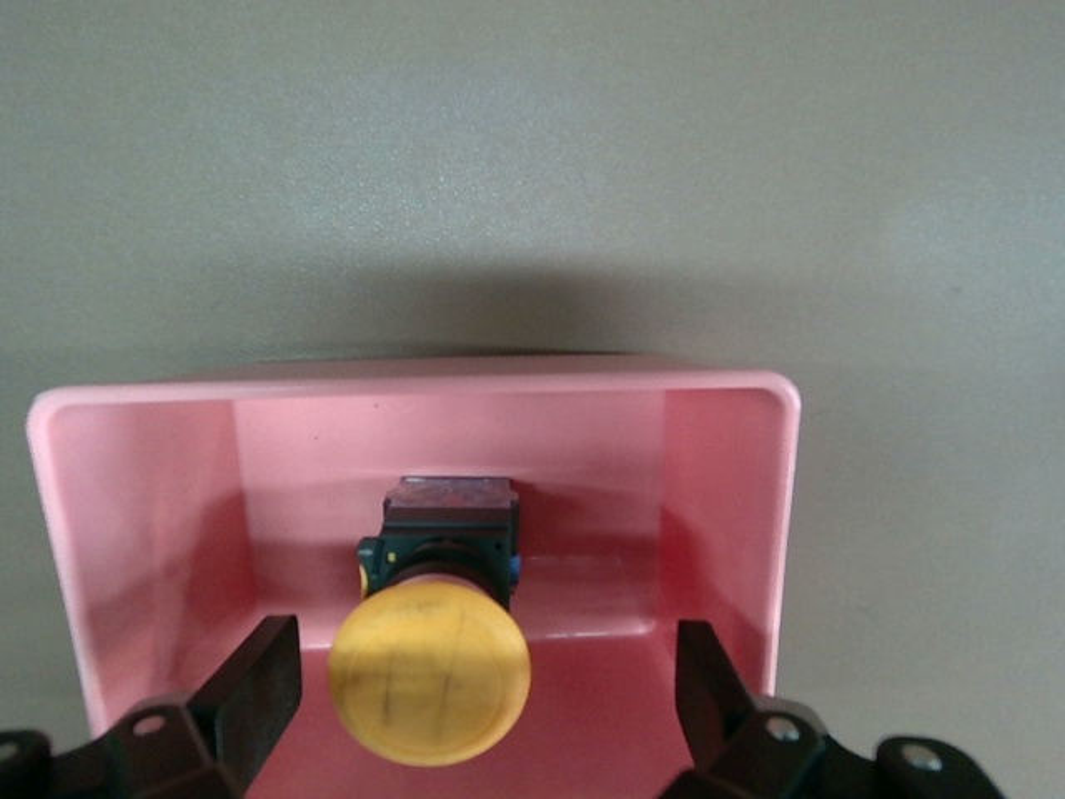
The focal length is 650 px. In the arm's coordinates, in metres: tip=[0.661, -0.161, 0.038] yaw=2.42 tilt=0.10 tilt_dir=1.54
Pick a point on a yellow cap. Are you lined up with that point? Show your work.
Yellow cap: pixel (430, 674)
Going straight down, the gripper lands at: (494, 636)
Offset right in the image ≈ -0.012 m
Offset up in the image ≈ 0.018 m, ignoring height (the point only appears below the landing spot because of the viewpoint)
Image right, in the arm's axes = (cos(yaw), sin(yaw)) = (cos(2.42), sin(2.42)) = (-0.751, 0.661)
Image up, in the arm's axes = (-sin(yaw), cos(yaw)) = (-0.661, -0.751)
Move = offset right × image right + offset up × image up = -0.012 × (-0.751, 0.661) + 0.018 × (-0.661, -0.751) = (-0.003, -0.021) m
Goal = tip + move = (0.661, -0.161) + (-0.003, -0.021) = (0.658, -0.182) m
Distance to move = √((-0.003)² + (-0.021)²) = 0.021 m
Lined up (within 0.02 m)? 0.021 ≥ 0.02, so no
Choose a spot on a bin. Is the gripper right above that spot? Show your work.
Bin: pixel (418, 380)
Going straight down, the gripper lands at: (494, 636)
Offset right in the image ≈ -0.013 m
Offset up in the image ≈ 0.070 m
Image right, in the arm's axes = (cos(yaw), sin(yaw)) = (cos(2.42), sin(2.42)) = (-0.751, 0.661)
Image up, in the arm's axes = (-sin(yaw), cos(yaw)) = (-0.661, -0.751)
Move = offset right × image right + offset up × image up = -0.013 × (-0.751, 0.661) + 0.070 × (-0.661, -0.751) = (-0.037, -0.061) m
Goal = tip + move = (0.661, -0.161) + (-0.037, -0.061) = (0.624, -0.222) m
Distance to move = √((-0.037)² + (-0.061)²) = 0.071 m
Lined up (within 0.02 m)? 0.071 ≥ 0.02, so no
